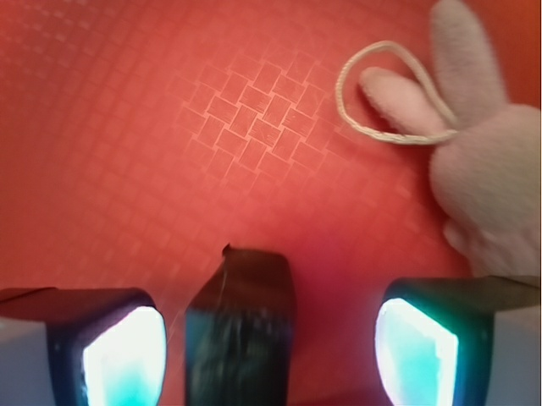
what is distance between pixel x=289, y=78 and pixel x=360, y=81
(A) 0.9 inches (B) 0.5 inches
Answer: (A)
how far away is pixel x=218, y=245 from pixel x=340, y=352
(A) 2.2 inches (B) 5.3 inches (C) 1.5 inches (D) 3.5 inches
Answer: (A)
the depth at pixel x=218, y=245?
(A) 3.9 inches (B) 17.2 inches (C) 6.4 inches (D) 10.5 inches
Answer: (A)
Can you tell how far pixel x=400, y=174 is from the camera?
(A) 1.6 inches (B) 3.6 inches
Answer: (B)
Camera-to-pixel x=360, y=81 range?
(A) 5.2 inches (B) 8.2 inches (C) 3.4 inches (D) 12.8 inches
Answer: (C)
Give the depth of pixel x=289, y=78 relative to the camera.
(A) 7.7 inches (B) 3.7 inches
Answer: (B)
